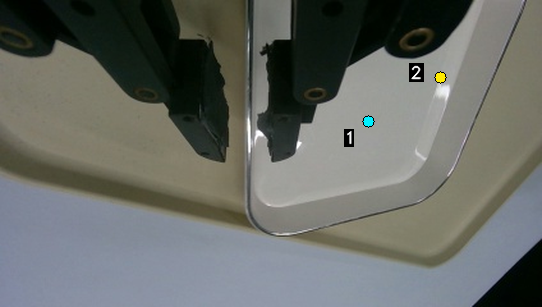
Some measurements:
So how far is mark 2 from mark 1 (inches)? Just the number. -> 2.2
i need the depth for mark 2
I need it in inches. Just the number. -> 6.9
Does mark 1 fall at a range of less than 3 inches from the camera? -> no
